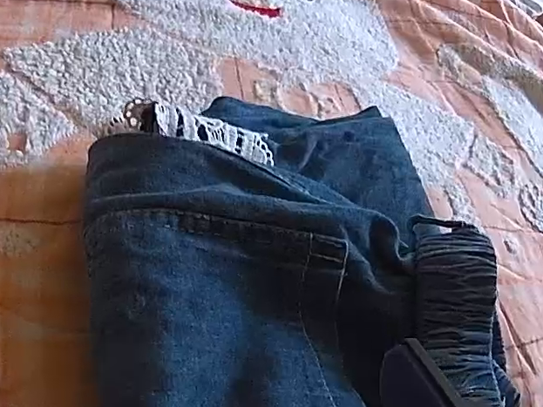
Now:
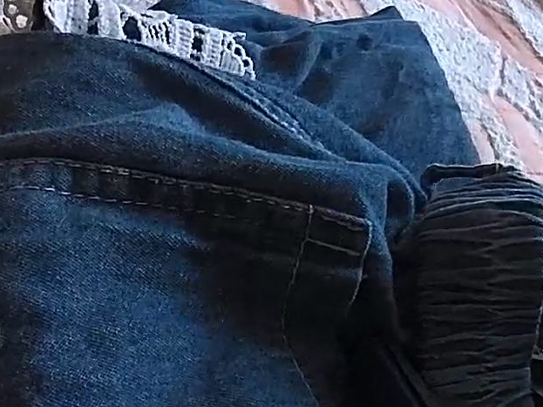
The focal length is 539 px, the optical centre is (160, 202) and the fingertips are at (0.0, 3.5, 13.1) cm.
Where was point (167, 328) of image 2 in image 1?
[230, 303]
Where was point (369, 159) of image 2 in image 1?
[351, 207]
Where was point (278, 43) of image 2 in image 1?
[288, 139]
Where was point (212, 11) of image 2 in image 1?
[245, 115]
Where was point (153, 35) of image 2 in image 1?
[214, 136]
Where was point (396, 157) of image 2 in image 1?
[372, 209]
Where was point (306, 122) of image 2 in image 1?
[310, 189]
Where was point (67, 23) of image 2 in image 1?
[163, 133]
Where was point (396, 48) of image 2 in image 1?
[371, 139]
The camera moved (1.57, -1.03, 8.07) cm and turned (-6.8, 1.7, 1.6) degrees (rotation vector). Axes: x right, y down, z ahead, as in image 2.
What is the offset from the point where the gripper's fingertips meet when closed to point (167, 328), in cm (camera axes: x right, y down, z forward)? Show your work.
In image 1: (230, 303)
Lens distortion: small
With the camera's turn undone = (230, 303) rotated by (6.8, -1.7, -1.6) degrees = (215, 236)
Shift in y = 236 - 328 = -92 px
Pixels from centre = 236 - 202 = 34 px
Depth = (focal length × move down - pixels from centre × move ahead) / shift = (539 × (-1.03) - 34 × 8.07) / (-92) = (-555.17 - 274.38) / (-92) = -829.55 / (-92) = 9.0 cm
Right of the camera = (x - centre x) × depth / focal length = (167 - 160) × 9.0 / 539 = 0.1 cm
Down from the camera = (y - centre y) × depth / focal length = (328 - 202) × 9.0 / 539 = 2.1 cm
Offset = (right, down, depth) - fingertips = (0.1, 2.1, 9.0) - (0.0, 3.5, 13.1) = (0.1, -1.4, -4.1) cm
Between the fingers? no
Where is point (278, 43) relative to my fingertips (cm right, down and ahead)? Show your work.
In image 1: (288, 139)
Lens distortion: too large to triangulate
Estimated depth ≈ 15.7 cm
Right of the camera ≈ 3.6 cm
Down from the camera ≈ -4.9 cm
Offset = (right, down, depth) - fingertips = (3.6, -4.9, 15.7) - (0.0, 3.5, 13.1) = (3.6, -8.4, 2.6) cm
Between the fingers? no
